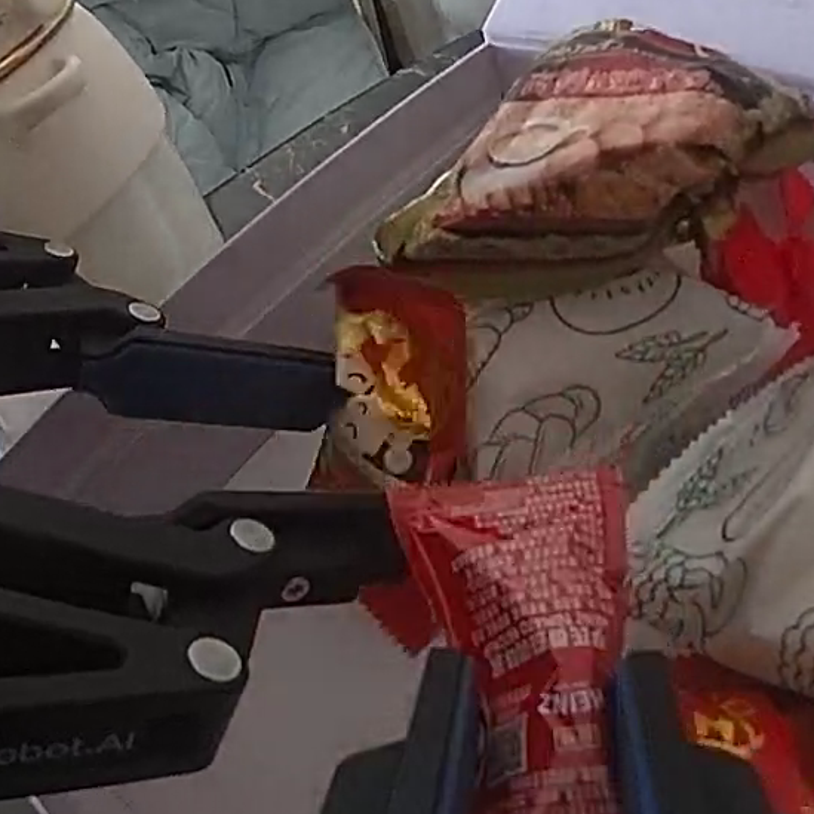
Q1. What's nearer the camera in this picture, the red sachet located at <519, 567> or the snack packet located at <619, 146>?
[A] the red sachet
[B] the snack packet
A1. [A]

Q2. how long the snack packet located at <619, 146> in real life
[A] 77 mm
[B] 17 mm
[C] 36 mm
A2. [A]

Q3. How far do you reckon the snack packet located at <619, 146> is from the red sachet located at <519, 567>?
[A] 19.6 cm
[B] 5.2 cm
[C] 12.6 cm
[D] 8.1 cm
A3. [D]

